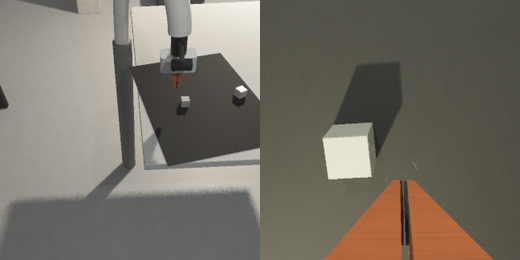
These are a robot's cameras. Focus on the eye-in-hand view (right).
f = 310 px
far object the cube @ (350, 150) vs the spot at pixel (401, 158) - The spot at pixel (401, 158).
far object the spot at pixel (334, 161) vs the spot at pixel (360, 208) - The spot at pixel (360, 208).
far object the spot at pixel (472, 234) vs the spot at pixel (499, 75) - The spot at pixel (472, 234).
